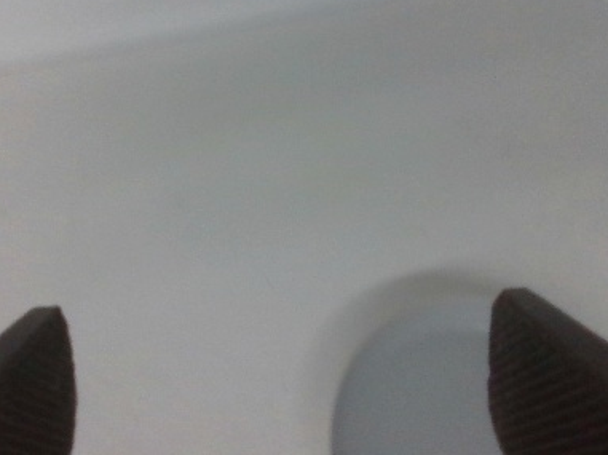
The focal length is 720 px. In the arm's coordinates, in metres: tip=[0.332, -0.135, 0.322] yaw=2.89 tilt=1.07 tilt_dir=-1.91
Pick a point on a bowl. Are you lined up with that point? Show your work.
Bowl: pixel (426, 383)
Where the gripper would land if lowered straight down: below the image
Error right in the image ≈ 0.131 m
Error up in the image ≈ 0.124 m
Image right, in the arm's axes = (cos(yaw), sin(yaw)) = (cos(2.89), sin(2.89)) = (-0.969, 0.249)
Image up, in the arm's axes = (-sin(yaw), cos(yaw)) = (-0.249, -0.969)
Move = error right × image right + error up × image up = 0.131 × (-0.969, 0.249) + 0.124 × (-0.249, -0.969) = (-0.158, -0.088) m
Goal = tip + move = (0.332, -0.135) + (-0.158, -0.088) = (0.174, -0.223) m
Length of the move = √((-0.158)² + (-0.088)²) = 0.181 m
Lined up (within 0.02 m)? 0.181 ≥ 0.02, so no
